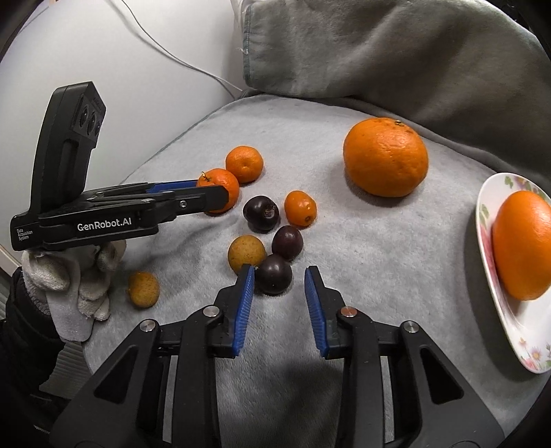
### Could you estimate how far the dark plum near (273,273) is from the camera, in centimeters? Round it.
12 cm

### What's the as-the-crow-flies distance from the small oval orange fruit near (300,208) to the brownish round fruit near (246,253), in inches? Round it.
2 in

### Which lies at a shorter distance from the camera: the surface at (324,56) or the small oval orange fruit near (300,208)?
The small oval orange fruit near (300,208)

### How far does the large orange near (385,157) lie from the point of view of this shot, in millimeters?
127 mm

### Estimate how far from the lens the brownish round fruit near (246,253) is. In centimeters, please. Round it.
13 cm

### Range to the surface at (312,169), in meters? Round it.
0.20 m

